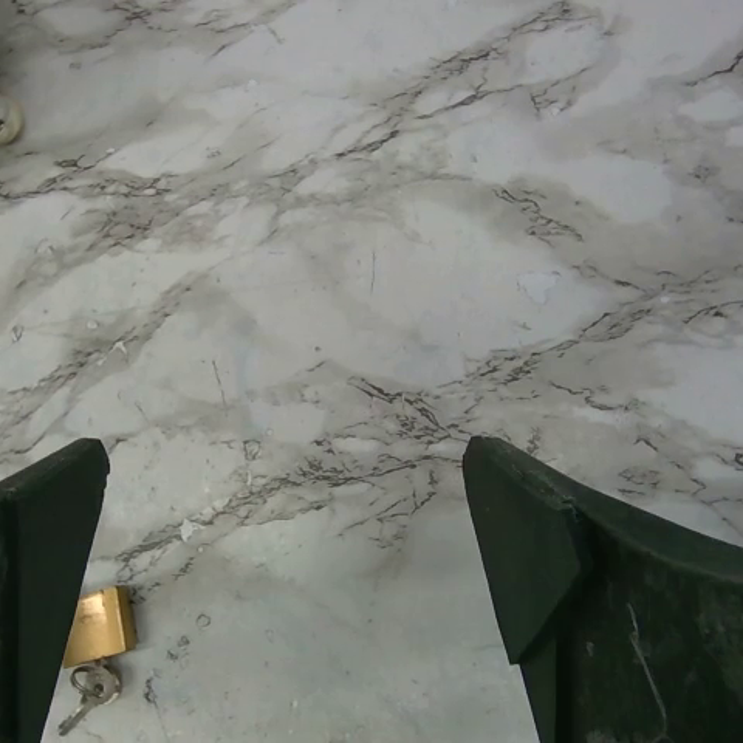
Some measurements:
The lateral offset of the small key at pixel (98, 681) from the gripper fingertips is 0.080 m left.
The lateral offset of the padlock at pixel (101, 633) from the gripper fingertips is 0.078 m left.
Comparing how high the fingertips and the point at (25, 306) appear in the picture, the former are lower.
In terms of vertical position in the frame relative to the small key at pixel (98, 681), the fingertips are further up.
